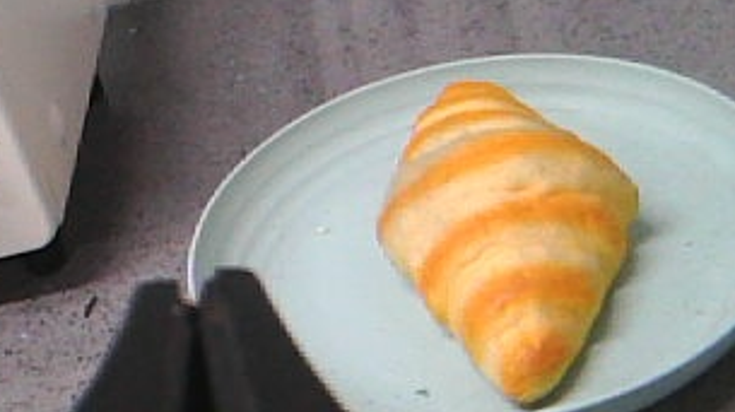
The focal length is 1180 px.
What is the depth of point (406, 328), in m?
0.386
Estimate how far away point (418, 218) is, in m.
0.379
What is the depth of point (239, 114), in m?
0.553
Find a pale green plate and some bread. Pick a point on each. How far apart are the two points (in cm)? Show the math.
Pale green plate: pixel (295, 213), depth ≈ 45.2 cm
Bread: pixel (509, 213), depth ≈ 36.1 cm
Offset across the image ≈ 6.0 cm
Depth offset = 45.2 − 36.1 = 9.1 cm
Distance = √(offset across the image² + depth offset²) = √(6.0² + 9.1²) = 10.9 cm
